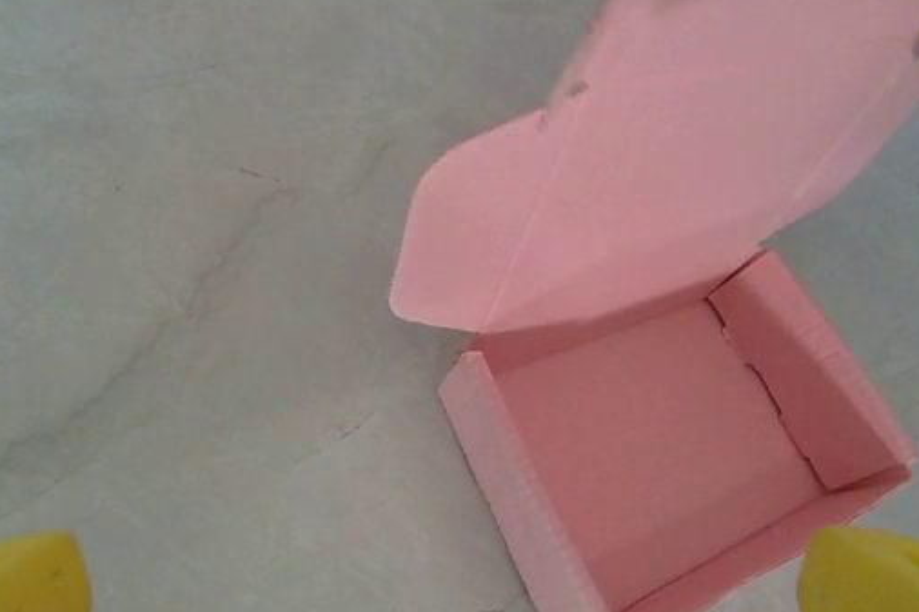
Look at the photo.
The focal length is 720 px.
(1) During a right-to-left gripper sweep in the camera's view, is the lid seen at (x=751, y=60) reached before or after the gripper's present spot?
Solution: before
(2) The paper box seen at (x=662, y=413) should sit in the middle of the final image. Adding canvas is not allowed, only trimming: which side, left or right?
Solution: left
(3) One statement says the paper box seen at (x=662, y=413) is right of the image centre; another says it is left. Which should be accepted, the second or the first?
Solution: the first
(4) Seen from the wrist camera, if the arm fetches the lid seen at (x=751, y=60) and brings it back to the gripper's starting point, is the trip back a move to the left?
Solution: yes
